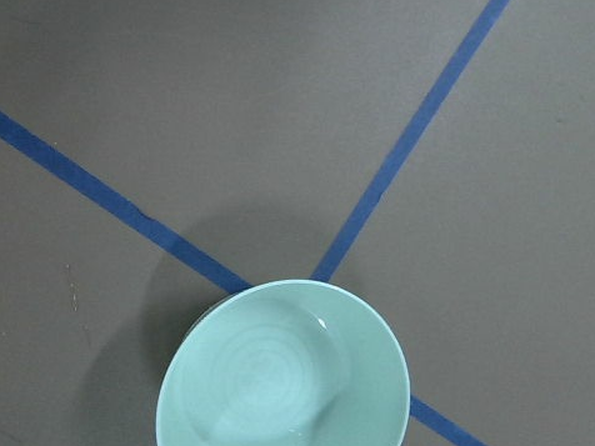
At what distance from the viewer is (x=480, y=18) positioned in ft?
1.16

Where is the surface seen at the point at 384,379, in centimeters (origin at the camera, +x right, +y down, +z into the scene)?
(4.5, 8.1, 30.5)

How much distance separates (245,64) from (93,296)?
0.477 ft

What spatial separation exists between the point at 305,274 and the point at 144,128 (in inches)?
4.68

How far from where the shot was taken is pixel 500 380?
375 mm

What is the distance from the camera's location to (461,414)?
36.7 centimetres

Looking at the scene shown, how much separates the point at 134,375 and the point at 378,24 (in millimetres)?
235

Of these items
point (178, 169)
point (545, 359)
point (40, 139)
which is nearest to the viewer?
point (40, 139)

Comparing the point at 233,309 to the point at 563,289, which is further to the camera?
the point at 563,289

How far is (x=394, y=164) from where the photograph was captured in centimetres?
34.0

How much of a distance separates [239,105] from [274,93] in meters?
0.02

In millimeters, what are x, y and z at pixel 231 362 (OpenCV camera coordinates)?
(-35, 75, 310)

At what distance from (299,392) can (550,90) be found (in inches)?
9.51

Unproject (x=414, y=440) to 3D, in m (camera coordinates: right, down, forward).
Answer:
(0.070, 0.131, 0.356)

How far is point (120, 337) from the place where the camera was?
295 millimetres

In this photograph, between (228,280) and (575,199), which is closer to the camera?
(228,280)

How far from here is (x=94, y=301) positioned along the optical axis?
290mm

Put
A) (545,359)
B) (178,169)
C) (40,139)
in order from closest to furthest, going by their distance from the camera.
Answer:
1. (40,139)
2. (178,169)
3. (545,359)

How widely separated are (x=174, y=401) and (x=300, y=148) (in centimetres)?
15.1

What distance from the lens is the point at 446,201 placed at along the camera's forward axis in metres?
0.35

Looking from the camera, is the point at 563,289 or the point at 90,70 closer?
the point at 90,70

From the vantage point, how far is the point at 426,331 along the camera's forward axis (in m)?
0.35

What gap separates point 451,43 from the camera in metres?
0.35
